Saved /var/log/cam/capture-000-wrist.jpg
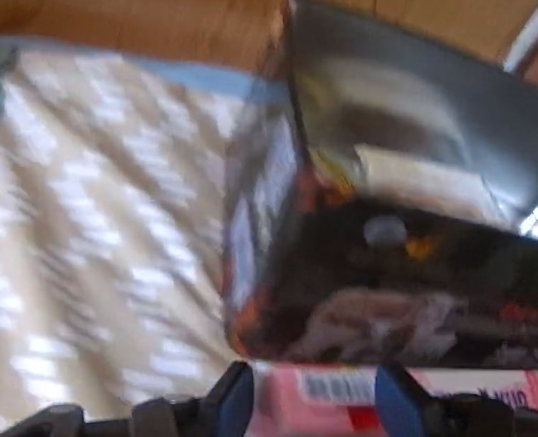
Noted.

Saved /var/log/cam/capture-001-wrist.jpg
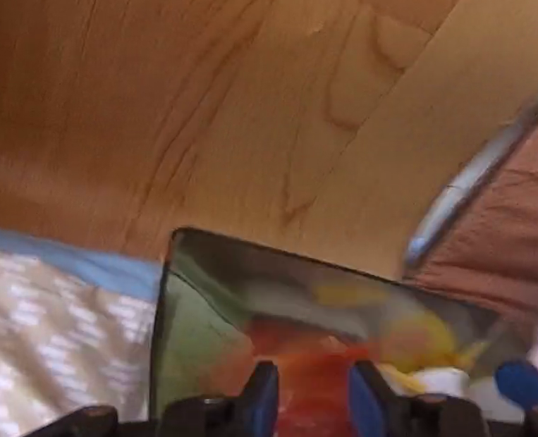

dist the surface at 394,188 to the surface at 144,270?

roughly 18.3 cm

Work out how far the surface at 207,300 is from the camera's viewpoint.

roughly 21.3 cm

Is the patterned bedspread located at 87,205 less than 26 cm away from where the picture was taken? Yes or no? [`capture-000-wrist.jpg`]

yes

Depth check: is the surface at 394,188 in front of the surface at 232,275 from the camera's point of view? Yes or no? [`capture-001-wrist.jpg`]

no

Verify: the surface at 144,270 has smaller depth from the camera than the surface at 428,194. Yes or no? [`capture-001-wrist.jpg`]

yes

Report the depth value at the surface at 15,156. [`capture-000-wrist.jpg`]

roughly 20.2 cm

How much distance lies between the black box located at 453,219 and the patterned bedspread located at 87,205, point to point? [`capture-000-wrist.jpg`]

roughly 13.7 cm

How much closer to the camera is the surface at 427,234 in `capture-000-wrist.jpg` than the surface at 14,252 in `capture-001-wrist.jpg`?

13.7 cm

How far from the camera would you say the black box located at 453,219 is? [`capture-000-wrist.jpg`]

roughly 13.3 cm

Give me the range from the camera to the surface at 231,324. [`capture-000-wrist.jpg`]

roughly 17.7 cm

